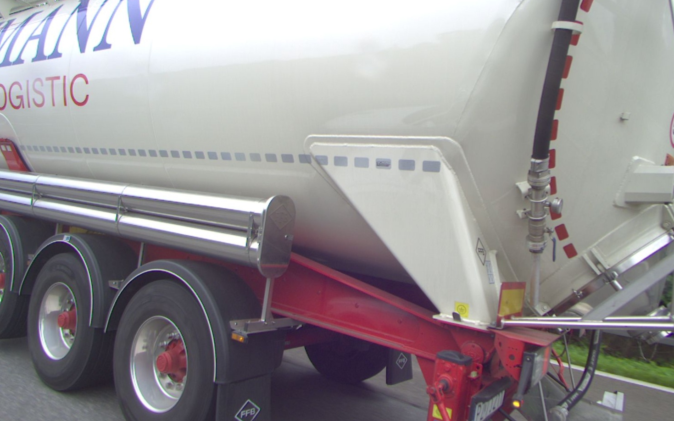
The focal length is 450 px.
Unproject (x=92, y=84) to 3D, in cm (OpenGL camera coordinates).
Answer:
(-187, 92, -365)

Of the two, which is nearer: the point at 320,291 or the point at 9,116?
the point at 320,291

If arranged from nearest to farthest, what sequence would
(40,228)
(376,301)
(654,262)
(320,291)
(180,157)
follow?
1. (654,262)
2. (376,301)
3. (320,291)
4. (180,157)
5. (40,228)

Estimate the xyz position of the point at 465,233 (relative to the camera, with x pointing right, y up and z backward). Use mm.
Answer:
(635, -111, -2191)

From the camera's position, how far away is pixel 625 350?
10.8ft

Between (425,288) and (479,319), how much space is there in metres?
1.47

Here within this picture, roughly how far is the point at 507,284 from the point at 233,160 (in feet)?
5.81

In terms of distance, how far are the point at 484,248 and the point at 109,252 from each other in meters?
3.02

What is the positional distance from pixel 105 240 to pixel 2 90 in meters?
1.84

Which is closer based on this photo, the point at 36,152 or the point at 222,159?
the point at 222,159

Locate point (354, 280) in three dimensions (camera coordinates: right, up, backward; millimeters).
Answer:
(170, -627, -4141)

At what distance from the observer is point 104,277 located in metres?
3.56

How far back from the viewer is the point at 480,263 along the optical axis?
225cm

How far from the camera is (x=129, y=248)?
3.33 metres

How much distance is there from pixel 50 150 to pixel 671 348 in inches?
191

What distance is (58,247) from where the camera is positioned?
3720 mm

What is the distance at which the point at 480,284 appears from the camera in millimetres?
2267

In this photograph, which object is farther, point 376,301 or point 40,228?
point 40,228

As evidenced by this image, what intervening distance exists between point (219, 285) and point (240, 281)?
0.19 metres

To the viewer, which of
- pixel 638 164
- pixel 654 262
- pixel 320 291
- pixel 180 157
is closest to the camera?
pixel 638 164

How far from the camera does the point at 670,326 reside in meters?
2.16

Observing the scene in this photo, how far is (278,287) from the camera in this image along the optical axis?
8.40ft

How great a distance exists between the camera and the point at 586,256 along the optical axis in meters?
1.82
